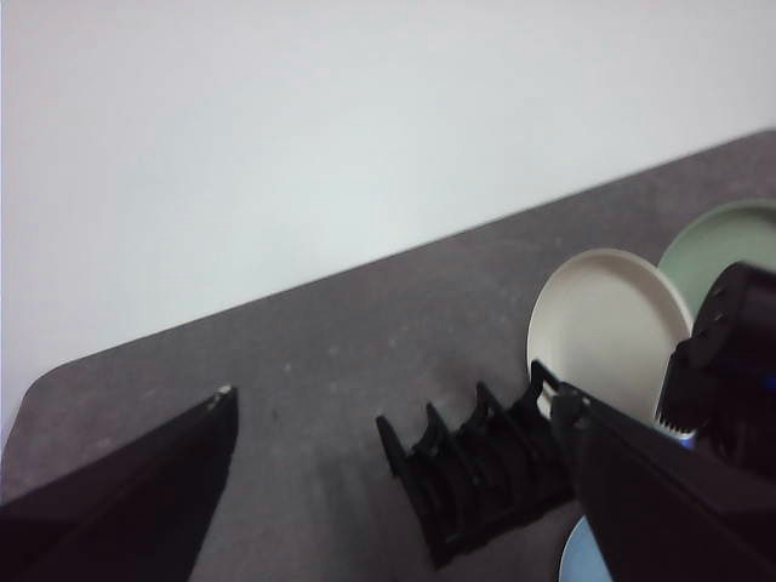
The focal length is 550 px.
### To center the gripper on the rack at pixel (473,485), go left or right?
right

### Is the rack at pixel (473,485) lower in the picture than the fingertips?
yes

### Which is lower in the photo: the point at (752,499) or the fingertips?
the point at (752,499)

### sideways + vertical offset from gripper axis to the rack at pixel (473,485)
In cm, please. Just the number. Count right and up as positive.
7.1, -27.7

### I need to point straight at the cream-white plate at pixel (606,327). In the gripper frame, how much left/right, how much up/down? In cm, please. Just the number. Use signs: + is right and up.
19.8, -14.3

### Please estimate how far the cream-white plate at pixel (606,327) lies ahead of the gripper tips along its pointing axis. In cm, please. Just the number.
36.2

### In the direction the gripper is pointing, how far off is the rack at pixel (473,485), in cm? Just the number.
30.2

